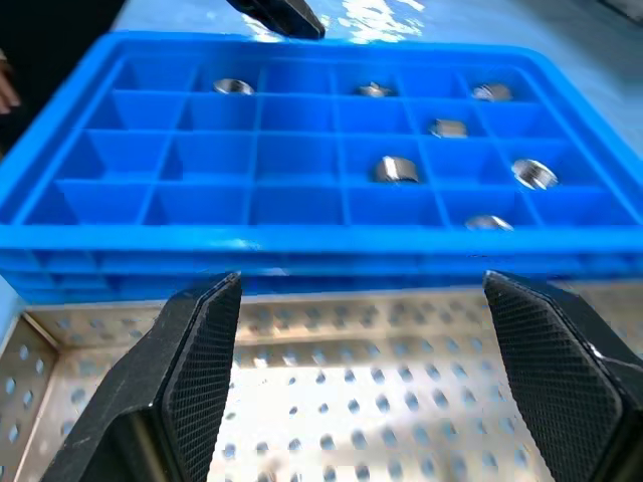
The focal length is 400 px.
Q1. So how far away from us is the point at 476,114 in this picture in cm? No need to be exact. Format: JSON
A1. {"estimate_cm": 30}

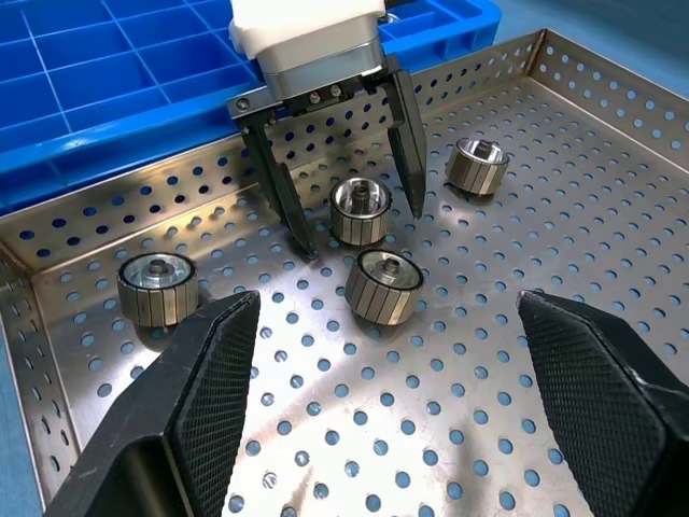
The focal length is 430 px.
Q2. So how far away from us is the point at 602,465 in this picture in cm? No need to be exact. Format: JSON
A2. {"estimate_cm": 7}

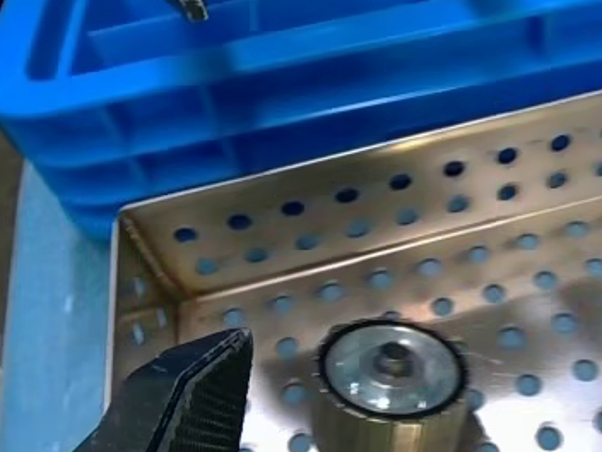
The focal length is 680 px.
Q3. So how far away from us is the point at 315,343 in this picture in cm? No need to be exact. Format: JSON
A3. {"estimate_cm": 18}

